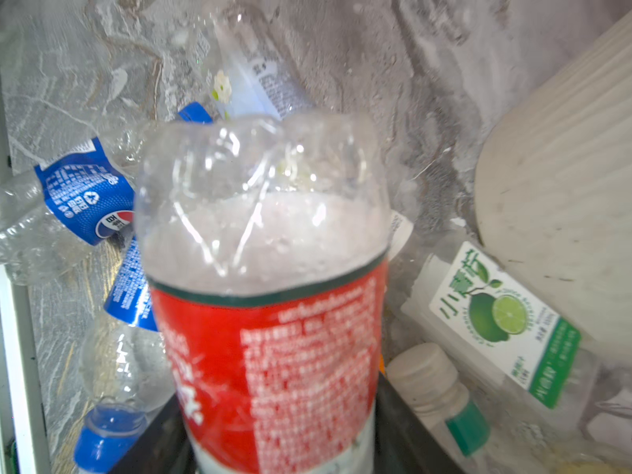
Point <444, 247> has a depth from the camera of 19 centimetres.
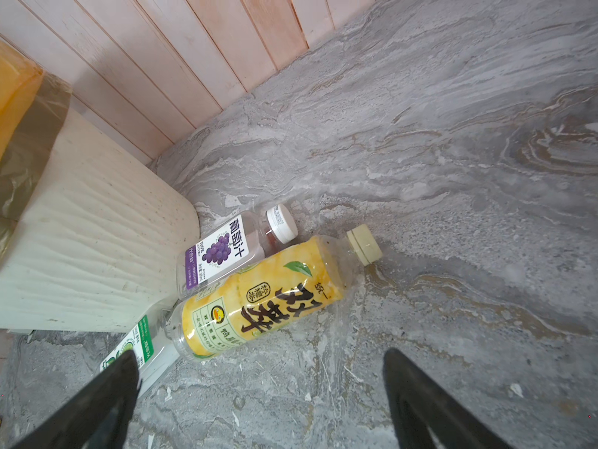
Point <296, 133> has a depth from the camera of 36 centimetres.
